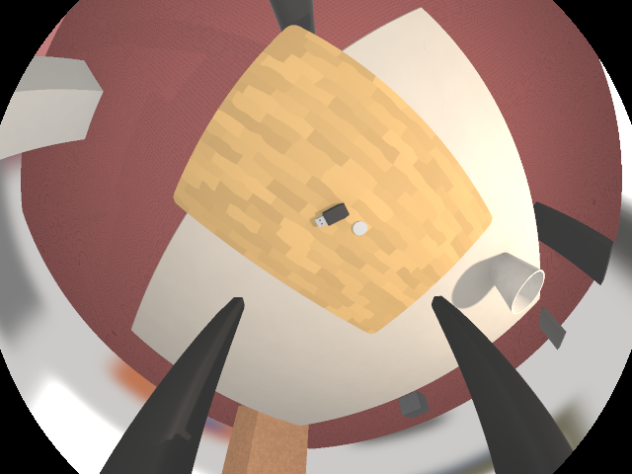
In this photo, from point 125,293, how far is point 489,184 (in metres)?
2.40

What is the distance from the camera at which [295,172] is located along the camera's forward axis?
245mm

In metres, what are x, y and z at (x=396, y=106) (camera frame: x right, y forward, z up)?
(0.098, 0.206, 0.159)

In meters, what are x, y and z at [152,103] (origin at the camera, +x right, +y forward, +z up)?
(-0.921, 0.743, 0.754)

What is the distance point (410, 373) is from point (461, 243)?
378 mm

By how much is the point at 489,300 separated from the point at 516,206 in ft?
0.68

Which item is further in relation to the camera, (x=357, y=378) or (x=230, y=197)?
(x=357, y=378)

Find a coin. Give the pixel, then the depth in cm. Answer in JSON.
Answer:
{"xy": [359, 228], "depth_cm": 26.9}

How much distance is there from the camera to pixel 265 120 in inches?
8.65

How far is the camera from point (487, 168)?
22.6 centimetres

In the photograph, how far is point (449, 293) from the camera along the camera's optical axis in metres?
0.32

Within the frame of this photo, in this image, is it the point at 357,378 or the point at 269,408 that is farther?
the point at 269,408

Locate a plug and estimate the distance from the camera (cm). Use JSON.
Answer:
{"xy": [332, 215], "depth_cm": 25.7}

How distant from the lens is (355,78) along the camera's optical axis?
0.641 ft

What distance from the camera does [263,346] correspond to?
0.38m

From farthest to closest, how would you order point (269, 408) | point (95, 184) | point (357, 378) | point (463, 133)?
point (95, 184), point (269, 408), point (357, 378), point (463, 133)

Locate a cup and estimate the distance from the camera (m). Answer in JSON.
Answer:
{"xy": [513, 278], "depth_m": 0.223}

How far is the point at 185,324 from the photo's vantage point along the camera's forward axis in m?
0.37

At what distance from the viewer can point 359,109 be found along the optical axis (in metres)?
0.21

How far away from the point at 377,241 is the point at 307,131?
17.0cm
